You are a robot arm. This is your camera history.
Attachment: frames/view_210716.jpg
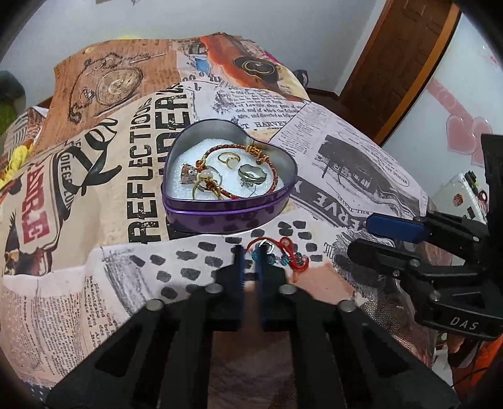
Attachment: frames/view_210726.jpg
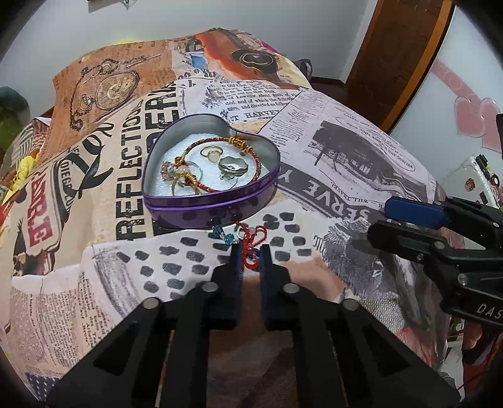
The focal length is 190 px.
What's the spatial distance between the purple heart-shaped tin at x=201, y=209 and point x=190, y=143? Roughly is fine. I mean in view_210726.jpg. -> 7 centimeters
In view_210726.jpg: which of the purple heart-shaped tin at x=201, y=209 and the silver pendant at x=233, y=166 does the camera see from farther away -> the silver pendant
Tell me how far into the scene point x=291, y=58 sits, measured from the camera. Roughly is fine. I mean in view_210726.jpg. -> 134 centimeters
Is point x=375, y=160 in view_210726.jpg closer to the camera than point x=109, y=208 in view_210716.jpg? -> no
